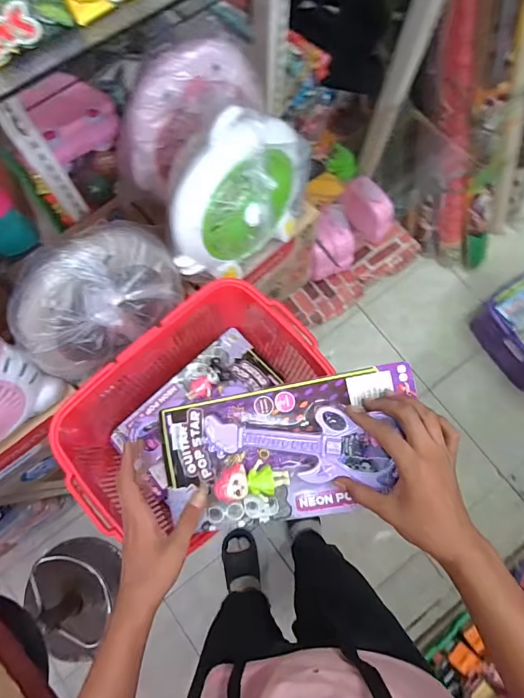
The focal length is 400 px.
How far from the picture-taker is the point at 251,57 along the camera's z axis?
2.715 feet

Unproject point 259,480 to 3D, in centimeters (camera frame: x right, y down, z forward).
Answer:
(-0.3, 15.3, 46.2)

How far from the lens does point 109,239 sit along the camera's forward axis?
0.53 meters

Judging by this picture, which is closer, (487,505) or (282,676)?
(282,676)

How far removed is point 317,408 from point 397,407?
0.289 feet

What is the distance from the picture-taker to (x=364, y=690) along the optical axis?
39.6 cm

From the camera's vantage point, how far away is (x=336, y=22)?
1265 mm

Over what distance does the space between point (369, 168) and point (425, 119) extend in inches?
9.37

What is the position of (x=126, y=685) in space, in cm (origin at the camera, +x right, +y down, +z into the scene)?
(-13.2, 32.6, 37.3)

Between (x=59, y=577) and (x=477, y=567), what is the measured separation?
1.22 metres

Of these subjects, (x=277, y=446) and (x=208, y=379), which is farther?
(x=208, y=379)

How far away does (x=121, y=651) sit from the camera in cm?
37.8

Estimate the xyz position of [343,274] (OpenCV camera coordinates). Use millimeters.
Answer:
(299, -272, 1517)

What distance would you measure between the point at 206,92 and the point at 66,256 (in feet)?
1.06

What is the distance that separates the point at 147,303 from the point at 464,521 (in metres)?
0.49

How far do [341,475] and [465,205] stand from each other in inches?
49.16

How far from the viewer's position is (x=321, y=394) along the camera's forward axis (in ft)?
1.59

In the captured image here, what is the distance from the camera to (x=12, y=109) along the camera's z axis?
568 mm

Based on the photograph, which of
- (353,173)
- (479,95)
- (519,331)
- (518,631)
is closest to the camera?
(518,631)

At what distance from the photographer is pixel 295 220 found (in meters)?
0.77

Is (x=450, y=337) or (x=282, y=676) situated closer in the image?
(x=282, y=676)

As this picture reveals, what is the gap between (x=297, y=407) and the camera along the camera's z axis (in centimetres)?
48.8

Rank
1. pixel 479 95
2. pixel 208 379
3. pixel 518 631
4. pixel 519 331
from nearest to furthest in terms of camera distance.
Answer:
pixel 518 631
pixel 208 379
pixel 479 95
pixel 519 331
